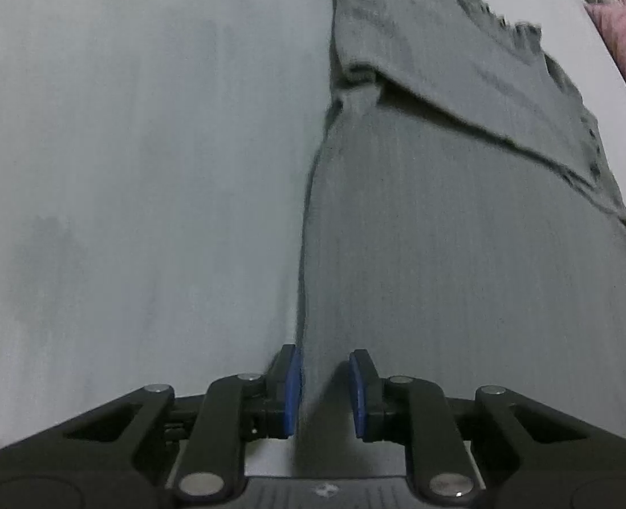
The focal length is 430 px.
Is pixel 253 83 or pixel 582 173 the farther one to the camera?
pixel 582 173

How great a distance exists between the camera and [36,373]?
0.112 meters

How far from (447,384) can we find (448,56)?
0.722ft

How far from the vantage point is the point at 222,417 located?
0.083m

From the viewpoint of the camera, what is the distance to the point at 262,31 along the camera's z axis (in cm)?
20.0

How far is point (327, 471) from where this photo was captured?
0.151 meters

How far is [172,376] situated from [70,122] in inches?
4.06

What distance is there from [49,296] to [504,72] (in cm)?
35.6

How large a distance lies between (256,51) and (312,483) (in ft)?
0.637

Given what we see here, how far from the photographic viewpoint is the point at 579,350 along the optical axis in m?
0.262

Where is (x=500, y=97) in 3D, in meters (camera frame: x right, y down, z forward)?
(0.143, -0.121, 0.289)

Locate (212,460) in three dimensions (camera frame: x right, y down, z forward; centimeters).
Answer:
(-1.8, 3.6, 6.7)

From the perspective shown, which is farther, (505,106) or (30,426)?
(505,106)

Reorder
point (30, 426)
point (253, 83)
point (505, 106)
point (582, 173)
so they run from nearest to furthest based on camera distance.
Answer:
point (30, 426), point (253, 83), point (505, 106), point (582, 173)

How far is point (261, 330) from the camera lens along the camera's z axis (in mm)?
156

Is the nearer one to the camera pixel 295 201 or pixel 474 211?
pixel 295 201

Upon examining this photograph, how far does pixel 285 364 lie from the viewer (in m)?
0.124

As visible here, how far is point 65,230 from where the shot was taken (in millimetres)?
130

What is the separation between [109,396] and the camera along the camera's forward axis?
0.402ft

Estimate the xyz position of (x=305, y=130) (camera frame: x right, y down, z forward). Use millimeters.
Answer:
(-4, -58, 194)

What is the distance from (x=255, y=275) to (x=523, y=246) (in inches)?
7.19

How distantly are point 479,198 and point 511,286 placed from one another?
56mm

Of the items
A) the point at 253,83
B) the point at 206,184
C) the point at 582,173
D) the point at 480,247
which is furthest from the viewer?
the point at 582,173
